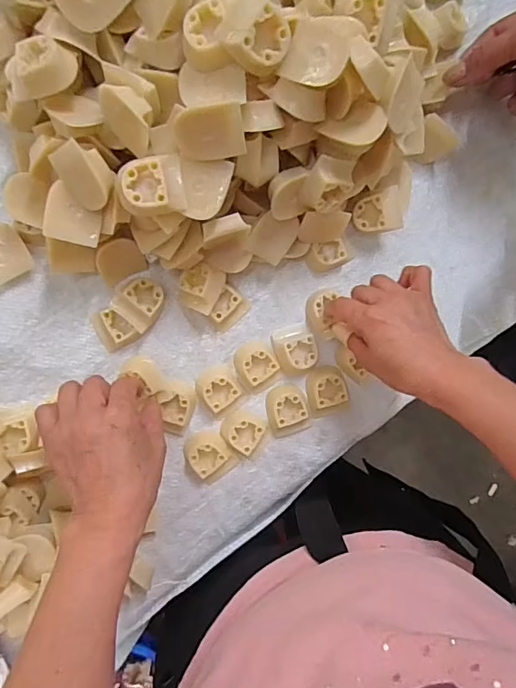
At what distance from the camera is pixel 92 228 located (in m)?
0.358

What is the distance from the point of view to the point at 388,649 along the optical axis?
0.218 meters

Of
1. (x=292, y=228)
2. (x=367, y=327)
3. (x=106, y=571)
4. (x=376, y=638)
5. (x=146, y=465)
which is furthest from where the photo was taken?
(x=292, y=228)

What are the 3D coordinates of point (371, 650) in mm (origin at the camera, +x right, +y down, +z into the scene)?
(54, 146, 221)

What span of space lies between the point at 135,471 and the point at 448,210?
1.228ft

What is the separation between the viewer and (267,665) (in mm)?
251

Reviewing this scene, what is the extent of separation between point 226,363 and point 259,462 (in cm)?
10.2

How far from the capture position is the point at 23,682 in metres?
0.254

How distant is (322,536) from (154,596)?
0.183m

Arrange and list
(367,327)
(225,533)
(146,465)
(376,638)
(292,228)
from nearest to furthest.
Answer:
1. (376,638)
2. (146,465)
3. (367,327)
4. (292,228)
5. (225,533)

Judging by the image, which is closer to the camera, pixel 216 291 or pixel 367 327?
pixel 367 327

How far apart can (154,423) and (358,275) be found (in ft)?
0.774

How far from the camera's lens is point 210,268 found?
402mm

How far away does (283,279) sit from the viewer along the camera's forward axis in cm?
44.3

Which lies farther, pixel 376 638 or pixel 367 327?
pixel 367 327

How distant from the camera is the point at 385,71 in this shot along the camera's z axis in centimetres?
31.6

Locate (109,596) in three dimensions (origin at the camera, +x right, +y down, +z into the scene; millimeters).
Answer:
(-92, 157, 289)

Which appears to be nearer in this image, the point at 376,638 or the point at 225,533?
the point at 376,638

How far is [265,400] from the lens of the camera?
0.447 meters

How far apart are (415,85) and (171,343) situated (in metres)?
0.291

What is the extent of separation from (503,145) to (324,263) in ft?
0.733

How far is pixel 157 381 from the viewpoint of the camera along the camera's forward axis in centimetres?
39.6

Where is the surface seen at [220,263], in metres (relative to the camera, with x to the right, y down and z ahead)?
(-0.033, -0.070, 0.405)
